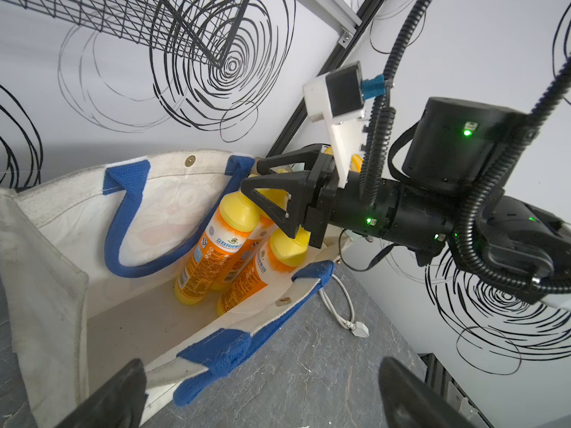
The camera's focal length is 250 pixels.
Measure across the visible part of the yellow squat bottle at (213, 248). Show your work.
Physical size ~ 4.8 cm
Edge pixels: (199, 238), (229, 260)
Apparent size = sqrt((229 - 199)**2 + (260 - 238)**2) = 37 px
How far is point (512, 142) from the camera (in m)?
0.179
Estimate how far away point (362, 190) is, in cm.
22.1
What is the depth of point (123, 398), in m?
0.079
